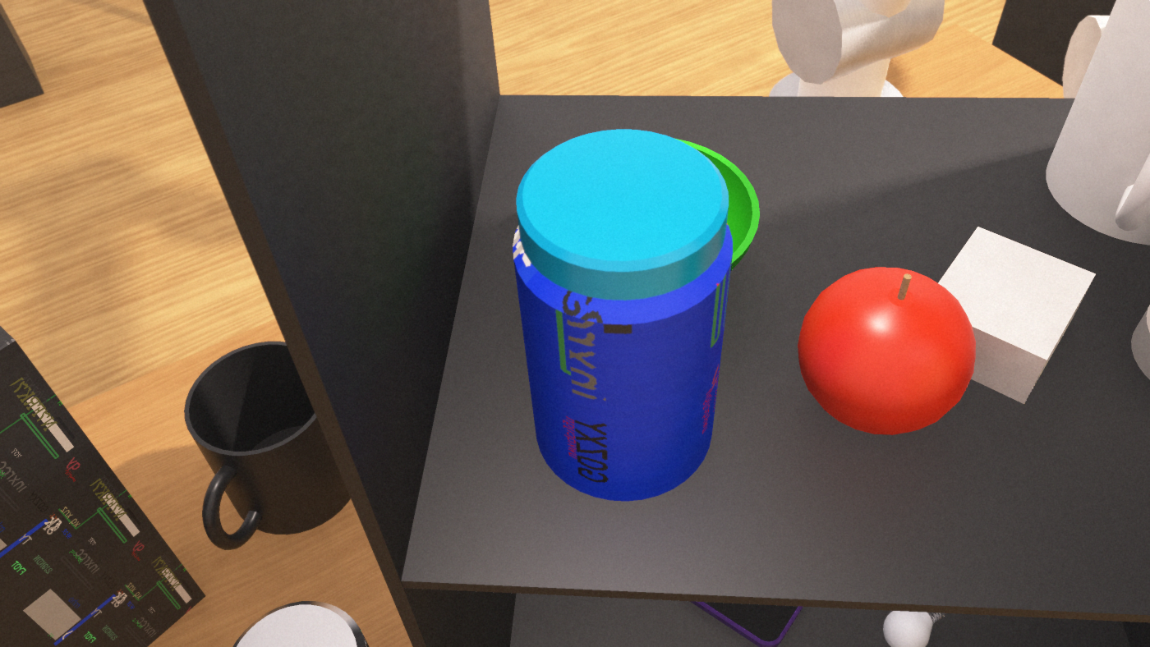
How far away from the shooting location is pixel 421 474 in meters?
0.35

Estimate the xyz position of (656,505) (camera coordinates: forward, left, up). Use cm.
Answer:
(33.7, -2.9, -6.4)

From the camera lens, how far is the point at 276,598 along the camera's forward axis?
0.63m

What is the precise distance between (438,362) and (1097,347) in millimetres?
258

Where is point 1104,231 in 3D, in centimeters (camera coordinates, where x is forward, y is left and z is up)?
(41.6, -23.0, 4.0)

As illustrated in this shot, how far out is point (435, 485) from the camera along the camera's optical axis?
1.137ft

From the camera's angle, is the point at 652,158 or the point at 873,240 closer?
the point at 652,158

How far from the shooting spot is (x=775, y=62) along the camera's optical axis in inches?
82.95

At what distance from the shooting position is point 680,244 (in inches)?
9.98

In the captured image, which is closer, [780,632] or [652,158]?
[652,158]

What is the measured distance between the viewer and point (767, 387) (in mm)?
370

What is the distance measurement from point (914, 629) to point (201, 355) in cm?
56.2

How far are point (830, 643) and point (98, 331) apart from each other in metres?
1.47

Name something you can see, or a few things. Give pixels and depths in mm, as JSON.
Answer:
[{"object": "block", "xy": [1014, 308], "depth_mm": 356}, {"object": "bulb", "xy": [909, 628], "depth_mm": 563}]

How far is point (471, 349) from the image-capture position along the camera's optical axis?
38.8cm

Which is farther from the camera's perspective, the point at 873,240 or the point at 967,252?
the point at 873,240

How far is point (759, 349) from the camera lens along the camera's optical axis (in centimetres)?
38.2

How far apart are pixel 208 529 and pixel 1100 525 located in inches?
19.11
